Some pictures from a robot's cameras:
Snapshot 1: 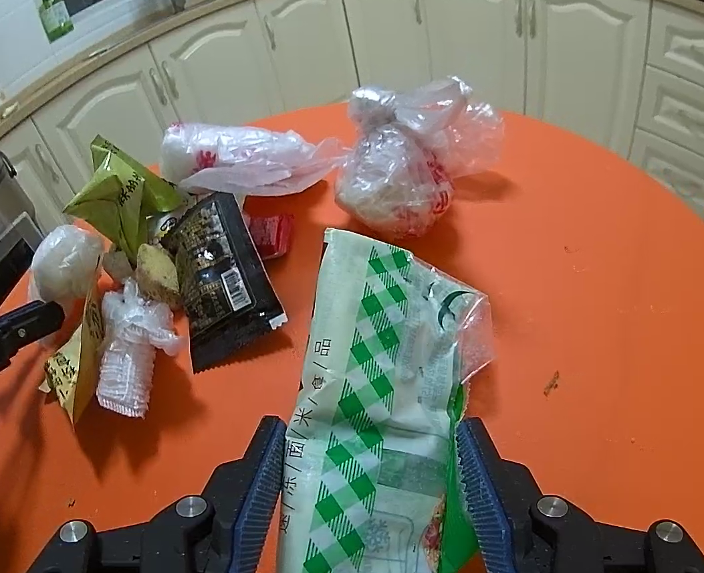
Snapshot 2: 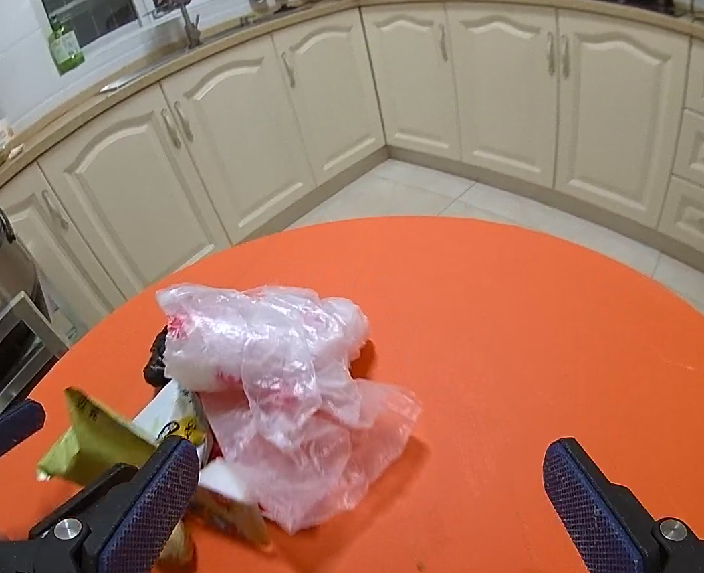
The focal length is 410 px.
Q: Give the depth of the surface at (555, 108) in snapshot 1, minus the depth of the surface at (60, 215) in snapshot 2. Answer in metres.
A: 0.251 m
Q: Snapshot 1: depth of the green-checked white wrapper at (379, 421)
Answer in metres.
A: 0.109 m
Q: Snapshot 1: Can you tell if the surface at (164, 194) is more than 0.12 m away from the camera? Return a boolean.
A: true
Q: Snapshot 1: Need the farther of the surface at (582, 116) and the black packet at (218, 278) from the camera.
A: the surface at (582, 116)
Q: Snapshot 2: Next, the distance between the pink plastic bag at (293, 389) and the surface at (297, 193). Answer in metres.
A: 1.474 m
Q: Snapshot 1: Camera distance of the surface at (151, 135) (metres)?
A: 1.168 m
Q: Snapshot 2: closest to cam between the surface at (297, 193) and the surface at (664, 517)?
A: the surface at (664, 517)
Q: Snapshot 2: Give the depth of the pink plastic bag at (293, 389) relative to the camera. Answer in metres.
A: 0.153 m
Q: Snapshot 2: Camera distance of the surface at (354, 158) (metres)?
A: 1.692 m
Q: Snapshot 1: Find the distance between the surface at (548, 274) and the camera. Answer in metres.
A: 0.183 m
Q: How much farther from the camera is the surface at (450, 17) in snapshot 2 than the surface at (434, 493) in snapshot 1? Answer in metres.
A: 1.059 m
